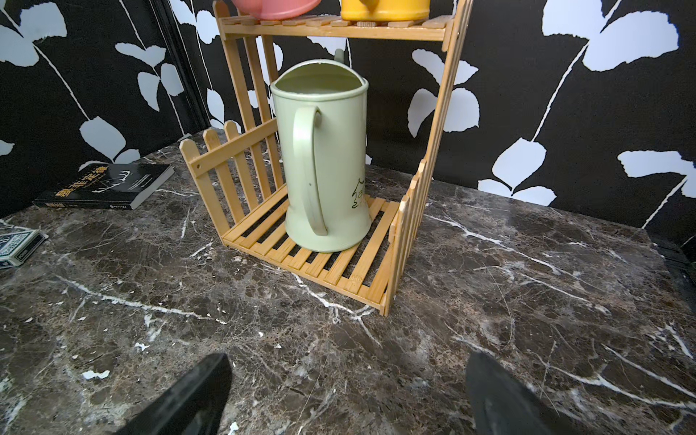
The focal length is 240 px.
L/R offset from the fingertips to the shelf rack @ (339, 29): Left by 0.8 centimeters.
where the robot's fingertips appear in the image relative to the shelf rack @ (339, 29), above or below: Below.
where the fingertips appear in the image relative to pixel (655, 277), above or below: Below.
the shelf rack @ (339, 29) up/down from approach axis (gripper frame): Up by 14.2 centimeters.
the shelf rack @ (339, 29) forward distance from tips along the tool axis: 24.1 centimeters.
